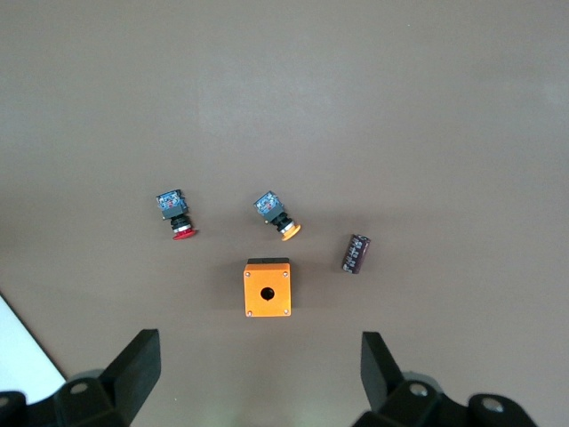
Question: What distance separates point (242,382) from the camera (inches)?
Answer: 25.2 inches

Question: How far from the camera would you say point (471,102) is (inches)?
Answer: 21.5 inches

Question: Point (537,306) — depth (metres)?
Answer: 0.613 metres

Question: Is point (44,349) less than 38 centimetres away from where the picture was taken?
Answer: no

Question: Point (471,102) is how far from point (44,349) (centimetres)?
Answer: 86.0 centimetres

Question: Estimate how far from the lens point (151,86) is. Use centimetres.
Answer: 54.1 centimetres

